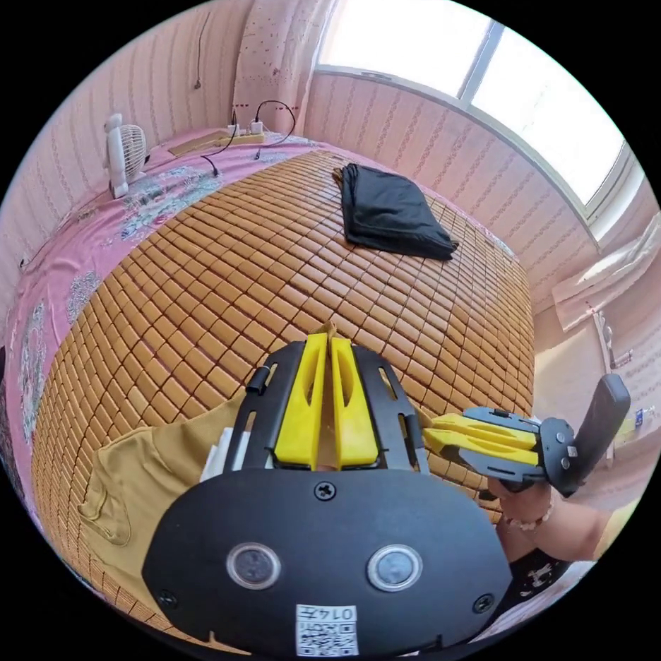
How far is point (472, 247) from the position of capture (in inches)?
17.87

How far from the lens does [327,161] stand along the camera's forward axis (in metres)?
0.532

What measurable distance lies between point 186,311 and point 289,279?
16.7 cm

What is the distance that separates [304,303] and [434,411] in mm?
247

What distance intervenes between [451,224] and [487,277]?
20.0 cm

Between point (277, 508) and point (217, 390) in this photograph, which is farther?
point (217, 390)

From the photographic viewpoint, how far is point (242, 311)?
0.267m

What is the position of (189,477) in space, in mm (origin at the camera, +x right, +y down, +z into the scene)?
(-167, 171, 159)

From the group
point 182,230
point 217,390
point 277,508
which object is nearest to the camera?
point 277,508

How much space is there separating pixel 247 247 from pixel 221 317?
0.138m

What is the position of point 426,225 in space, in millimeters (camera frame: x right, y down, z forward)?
(214, -238, 382)

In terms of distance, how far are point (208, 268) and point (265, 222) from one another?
0.144 meters

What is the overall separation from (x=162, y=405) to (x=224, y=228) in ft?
1.062

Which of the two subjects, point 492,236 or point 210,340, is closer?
point 210,340

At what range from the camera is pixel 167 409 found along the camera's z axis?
193 millimetres

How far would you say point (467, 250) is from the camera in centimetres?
43.9

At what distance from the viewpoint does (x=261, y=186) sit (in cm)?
41.0

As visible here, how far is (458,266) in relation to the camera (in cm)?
39.6

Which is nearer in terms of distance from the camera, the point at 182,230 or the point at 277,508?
the point at 277,508

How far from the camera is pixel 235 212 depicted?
0.350 m

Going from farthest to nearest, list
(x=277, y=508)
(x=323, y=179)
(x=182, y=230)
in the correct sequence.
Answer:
(x=323, y=179) > (x=182, y=230) > (x=277, y=508)

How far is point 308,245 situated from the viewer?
33.7 cm

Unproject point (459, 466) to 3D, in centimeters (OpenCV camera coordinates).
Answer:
(19.2, 20.2, 21.7)
